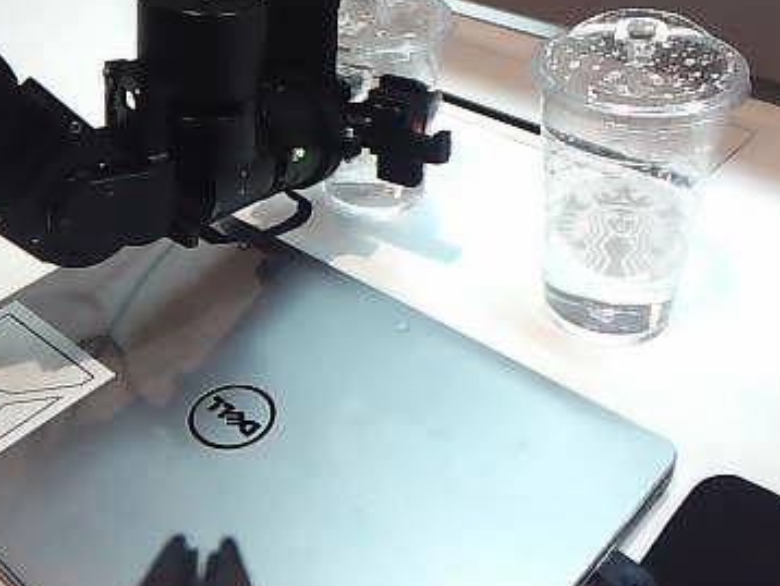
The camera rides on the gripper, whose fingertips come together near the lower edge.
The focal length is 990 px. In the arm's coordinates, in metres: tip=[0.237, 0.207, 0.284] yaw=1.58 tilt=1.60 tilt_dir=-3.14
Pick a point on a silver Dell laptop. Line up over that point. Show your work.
Silver Dell laptop: at (421, 497)
Going straight down, the gripper lands: below the image
Gap right in the image ~ 0.047 m
Gap up in the image ~ 0.229 m
Image right, in the arm's axes = (cos(yaw), sin(yaw)) = (cos(1.58), sin(1.58)) = (-0.009, 1.000)
Image up, in the arm's axes = (-sin(yaw), cos(yaw)) = (-1.000, -0.009)
Move = gap right * image right + gap up * image up = 0.047 * (-0.009, 1.000) + 0.229 * (-1.000, -0.009) = (-0.229, 0.045) m
Goal = tip + move = (0.237, 0.207) + (-0.229, 0.045) = (0.008, 0.252) m
Distance to move = sqrt((-0.229)**2 + 0.045**2) = 0.233 m
Lined up before the move (within 0.02 m)? 0.233 >= 0.02, so no
